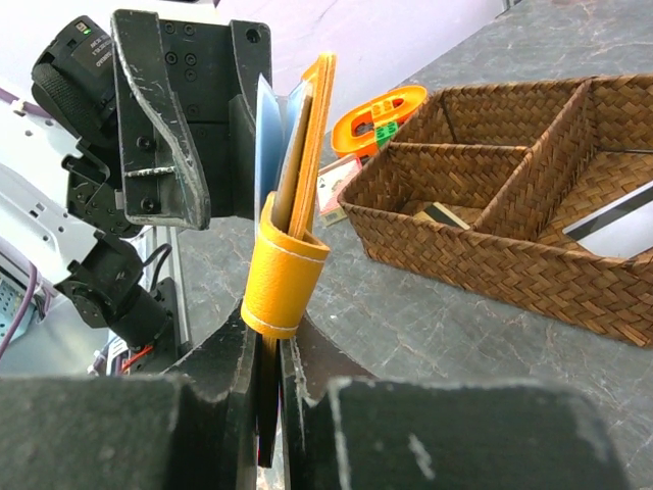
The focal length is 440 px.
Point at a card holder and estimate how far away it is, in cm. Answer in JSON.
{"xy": [287, 265], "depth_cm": 9.2}
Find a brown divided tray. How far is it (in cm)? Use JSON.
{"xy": [523, 153], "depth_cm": 34.9}
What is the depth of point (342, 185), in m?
0.559
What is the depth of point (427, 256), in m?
0.383
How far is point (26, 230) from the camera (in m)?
0.437
